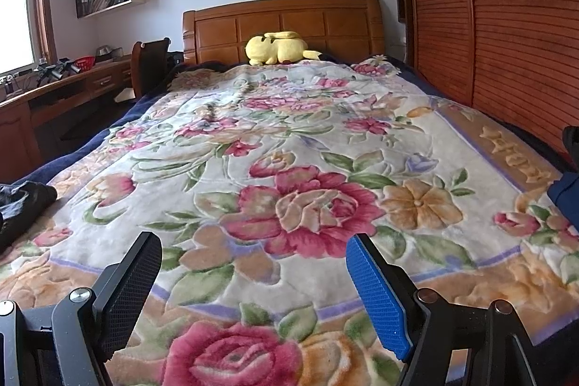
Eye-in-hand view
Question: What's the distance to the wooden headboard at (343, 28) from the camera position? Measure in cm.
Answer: 174.4 cm

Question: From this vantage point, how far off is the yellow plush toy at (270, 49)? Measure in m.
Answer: 1.645 m

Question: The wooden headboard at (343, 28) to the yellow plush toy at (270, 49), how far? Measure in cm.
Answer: 55.7 cm

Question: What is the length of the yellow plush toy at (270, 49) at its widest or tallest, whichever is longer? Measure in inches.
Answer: 14.6 in

